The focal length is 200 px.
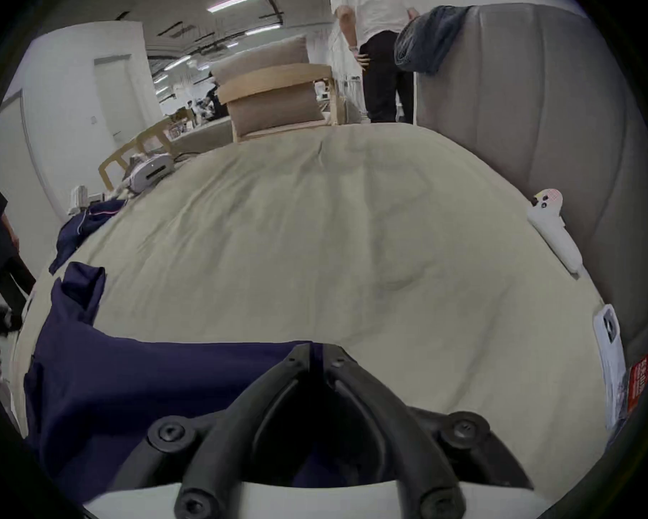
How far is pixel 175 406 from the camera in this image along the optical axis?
0.081 meters

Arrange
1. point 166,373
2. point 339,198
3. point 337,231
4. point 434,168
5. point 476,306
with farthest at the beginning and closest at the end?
point 434,168 > point 339,198 > point 337,231 > point 476,306 > point 166,373

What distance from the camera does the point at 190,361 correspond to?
0.109m

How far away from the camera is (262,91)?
1.823ft

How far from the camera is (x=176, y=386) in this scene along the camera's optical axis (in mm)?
88

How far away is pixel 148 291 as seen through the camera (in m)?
0.158

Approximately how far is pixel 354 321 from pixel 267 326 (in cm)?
5.8

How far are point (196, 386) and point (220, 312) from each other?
6.1cm

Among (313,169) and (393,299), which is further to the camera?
(313,169)

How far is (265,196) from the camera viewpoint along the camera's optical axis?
253mm

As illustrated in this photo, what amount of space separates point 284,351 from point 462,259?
158 millimetres

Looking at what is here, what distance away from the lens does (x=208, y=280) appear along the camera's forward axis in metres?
0.162

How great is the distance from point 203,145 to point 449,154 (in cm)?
186.5

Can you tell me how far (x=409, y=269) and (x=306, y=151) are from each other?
33.1cm

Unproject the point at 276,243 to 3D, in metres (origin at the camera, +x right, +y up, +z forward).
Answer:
(-0.044, 0.015, 0.185)

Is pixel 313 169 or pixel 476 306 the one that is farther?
pixel 313 169

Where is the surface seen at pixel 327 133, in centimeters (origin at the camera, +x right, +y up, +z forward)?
(1.2, 34.0, 48.2)

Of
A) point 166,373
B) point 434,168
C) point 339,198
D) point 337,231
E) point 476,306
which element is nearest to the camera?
point 166,373

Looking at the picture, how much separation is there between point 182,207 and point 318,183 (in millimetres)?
227

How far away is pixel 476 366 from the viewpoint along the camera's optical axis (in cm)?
9.3

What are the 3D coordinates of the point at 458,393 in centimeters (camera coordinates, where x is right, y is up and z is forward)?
(7.9, -7.8, 8.5)

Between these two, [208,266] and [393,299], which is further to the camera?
[208,266]

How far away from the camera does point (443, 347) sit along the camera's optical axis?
0.106 meters
